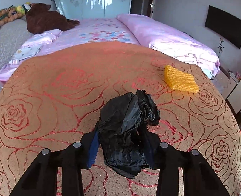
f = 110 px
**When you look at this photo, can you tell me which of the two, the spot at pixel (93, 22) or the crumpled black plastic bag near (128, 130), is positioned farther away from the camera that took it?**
the spot at pixel (93, 22)

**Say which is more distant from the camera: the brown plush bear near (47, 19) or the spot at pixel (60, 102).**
the brown plush bear near (47, 19)

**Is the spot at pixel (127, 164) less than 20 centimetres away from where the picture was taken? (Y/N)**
Y

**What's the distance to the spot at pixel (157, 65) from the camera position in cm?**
25.5 centimetres

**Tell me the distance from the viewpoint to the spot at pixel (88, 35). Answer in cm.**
80.4 centimetres

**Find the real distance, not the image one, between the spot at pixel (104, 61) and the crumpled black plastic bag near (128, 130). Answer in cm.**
19.3 centimetres

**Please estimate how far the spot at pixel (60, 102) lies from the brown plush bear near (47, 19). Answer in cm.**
134.3 centimetres

